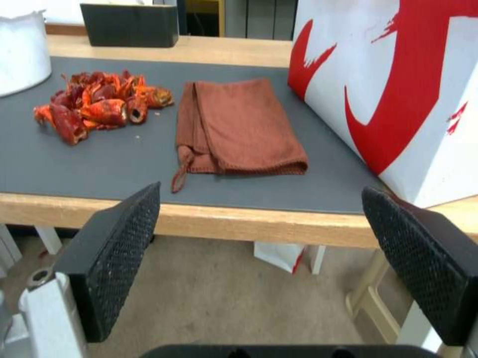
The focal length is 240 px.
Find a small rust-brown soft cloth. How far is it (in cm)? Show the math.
Pixel: (234, 131)
Opposite edges: (176, 138), (288, 122)
Apparent size = √((288 − 176)² + (138 − 122)²) = 113 px
Real size ≈ 15.2 cm
Distance from the camera = focal length × real size ÷ apparent size = 240 × 15.2 ÷ 113 = 32.3 cm
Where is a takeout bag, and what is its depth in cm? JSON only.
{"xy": [386, 70], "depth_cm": 25.2}
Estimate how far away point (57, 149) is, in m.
0.297
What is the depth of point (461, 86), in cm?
19.0
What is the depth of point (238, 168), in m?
0.261
